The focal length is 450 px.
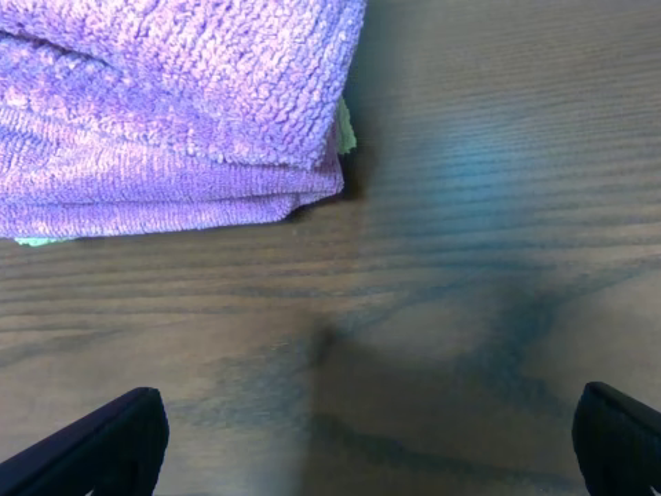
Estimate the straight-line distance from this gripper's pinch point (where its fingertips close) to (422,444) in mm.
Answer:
81

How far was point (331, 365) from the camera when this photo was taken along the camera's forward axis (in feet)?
0.592

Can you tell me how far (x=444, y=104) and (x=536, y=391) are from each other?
0.468ft

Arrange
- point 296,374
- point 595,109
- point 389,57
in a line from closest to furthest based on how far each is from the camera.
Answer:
point 296,374
point 595,109
point 389,57

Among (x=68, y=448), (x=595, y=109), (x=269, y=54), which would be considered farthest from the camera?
(x=595, y=109)

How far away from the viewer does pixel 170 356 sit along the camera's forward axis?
0.650ft

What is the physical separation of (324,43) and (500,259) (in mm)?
110

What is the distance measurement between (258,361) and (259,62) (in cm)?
11.7

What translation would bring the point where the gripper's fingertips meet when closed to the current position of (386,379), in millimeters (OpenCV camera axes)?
(16, 17, 78)

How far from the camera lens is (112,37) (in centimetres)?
11.7

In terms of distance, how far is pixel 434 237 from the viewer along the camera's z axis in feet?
0.635

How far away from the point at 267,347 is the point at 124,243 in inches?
3.81

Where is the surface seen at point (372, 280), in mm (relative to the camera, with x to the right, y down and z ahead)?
(18, 14, 192)

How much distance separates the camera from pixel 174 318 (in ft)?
0.673

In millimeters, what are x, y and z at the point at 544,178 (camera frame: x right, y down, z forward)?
(96, -31, 194)

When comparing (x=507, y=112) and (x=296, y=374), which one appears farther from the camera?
(x=507, y=112)

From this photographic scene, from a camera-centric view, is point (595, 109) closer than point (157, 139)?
No

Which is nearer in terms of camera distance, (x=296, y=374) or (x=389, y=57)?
(x=296, y=374)

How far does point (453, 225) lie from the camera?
0.194 m

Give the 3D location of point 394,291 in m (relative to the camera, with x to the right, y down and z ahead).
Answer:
(0.027, 0.018, 0.187)

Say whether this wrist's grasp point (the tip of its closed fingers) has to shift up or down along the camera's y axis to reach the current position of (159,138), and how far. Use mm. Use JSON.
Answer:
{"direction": "up", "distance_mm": 68}

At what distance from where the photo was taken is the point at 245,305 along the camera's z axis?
0.200m

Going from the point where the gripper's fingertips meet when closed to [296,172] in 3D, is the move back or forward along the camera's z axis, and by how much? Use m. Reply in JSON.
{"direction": "forward", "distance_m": 0.066}

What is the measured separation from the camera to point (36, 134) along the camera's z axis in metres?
0.148

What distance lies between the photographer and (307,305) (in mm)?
194

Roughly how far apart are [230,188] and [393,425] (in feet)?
0.347

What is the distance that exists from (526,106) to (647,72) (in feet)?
0.199
